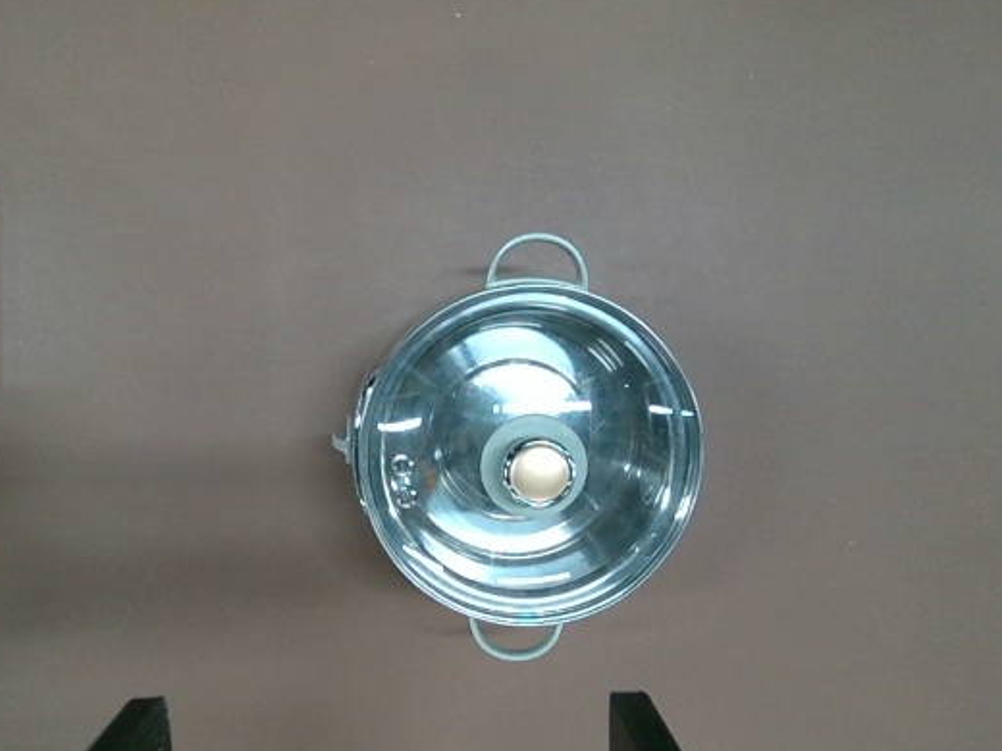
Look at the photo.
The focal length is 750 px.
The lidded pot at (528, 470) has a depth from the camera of 46.8 cm.
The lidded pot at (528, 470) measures 24.2 cm across.
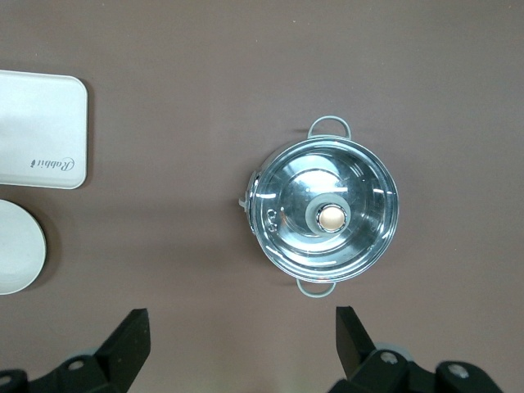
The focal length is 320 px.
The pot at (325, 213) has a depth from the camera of 46.7 cm.
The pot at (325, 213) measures 24.4 cm across.
